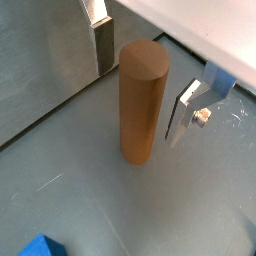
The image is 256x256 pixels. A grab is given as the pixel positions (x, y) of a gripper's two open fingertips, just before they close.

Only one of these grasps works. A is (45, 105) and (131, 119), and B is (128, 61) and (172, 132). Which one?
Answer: B

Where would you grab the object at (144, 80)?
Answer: [[108, 89], [174, 100]]

